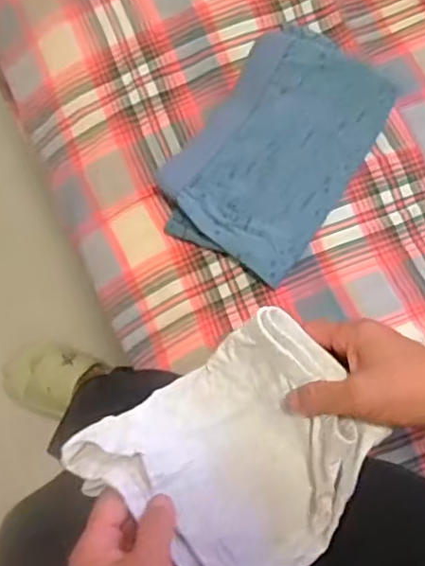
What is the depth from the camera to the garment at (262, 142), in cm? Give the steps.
Opposite edges: (340, 48), (208, 249)
True span across the line of sight ≈ 21.7 cm
Span in the image = sqrt((340 - 208)^2 + (249 - 48)^2) = 240 px
Focal length ≈ 610 px
Distance = focal length * true span / span in the image = 610 * 21.7 / 240 = 55.2 cm
